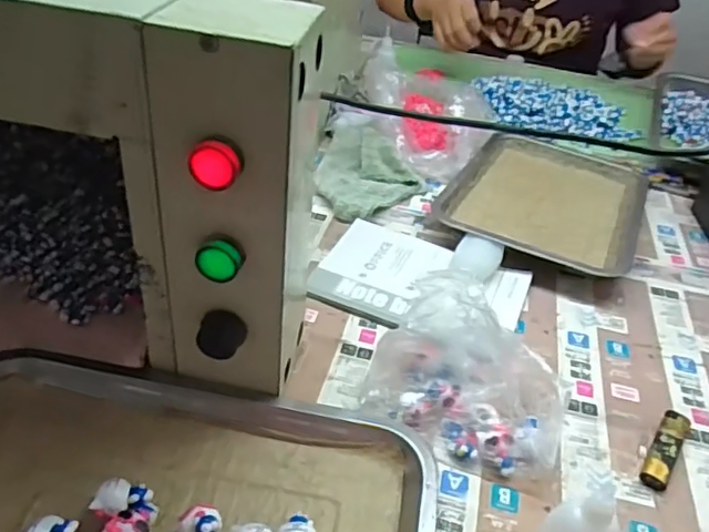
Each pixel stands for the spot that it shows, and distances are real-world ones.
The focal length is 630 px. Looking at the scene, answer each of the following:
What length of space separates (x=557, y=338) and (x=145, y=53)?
0.424 meters

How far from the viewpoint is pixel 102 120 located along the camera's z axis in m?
0.358

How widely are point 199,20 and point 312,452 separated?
291 millimetres

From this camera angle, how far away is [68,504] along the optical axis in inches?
15.74

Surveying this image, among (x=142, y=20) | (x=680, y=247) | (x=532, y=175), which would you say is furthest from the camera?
(x=532, y=175)

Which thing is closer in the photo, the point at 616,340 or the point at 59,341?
the point at 59,341

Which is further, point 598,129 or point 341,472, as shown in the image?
point 598,129

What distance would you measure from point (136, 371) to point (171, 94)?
227mm

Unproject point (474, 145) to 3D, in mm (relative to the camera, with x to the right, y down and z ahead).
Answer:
(155, -155, 810)

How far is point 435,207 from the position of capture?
67.5 cm

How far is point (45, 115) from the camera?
366mm

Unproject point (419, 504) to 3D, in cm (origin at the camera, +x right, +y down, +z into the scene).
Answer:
(4.2, 15.4, 40.5)

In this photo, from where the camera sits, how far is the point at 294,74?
32.6cm

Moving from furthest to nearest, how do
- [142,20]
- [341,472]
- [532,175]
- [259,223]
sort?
[532,175], [341,472], [259,223], [142,20]

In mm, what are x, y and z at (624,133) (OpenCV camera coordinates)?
(391, -192, 912)

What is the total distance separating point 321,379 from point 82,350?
18.6 centimetres

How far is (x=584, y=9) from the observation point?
1.076 m

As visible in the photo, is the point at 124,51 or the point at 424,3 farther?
the point at 424,3

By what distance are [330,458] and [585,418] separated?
0.691 ft

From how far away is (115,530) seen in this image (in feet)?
1.210

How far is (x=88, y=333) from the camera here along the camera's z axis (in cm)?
50.1

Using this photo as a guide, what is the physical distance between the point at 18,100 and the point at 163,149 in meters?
0.089

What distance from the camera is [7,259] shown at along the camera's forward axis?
554 millimetres
